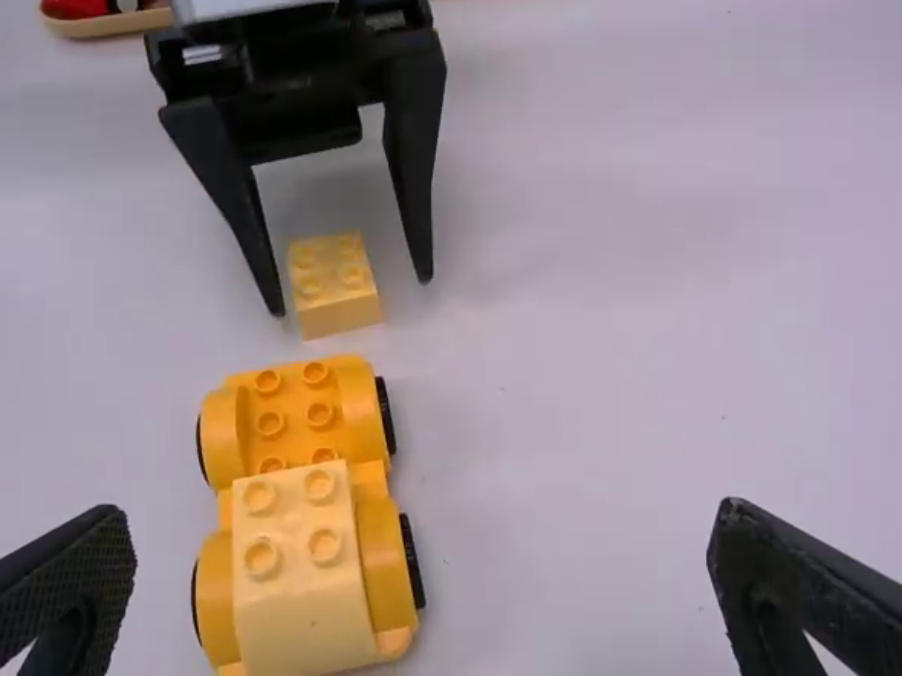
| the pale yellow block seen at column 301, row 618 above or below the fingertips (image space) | Below. |
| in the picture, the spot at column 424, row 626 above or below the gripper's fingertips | Below. |
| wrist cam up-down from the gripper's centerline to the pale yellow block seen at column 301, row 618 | 5.7 cm down. |
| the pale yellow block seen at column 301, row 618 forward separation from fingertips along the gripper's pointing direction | 2.8 cm. |
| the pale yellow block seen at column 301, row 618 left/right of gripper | Left. |
